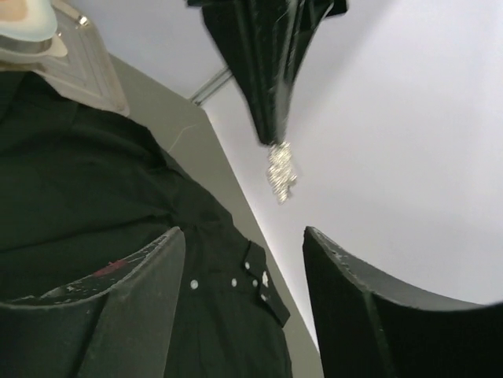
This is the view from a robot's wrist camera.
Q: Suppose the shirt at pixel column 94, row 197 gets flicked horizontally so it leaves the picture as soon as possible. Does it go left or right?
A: left
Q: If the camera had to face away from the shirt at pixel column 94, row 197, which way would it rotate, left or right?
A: right
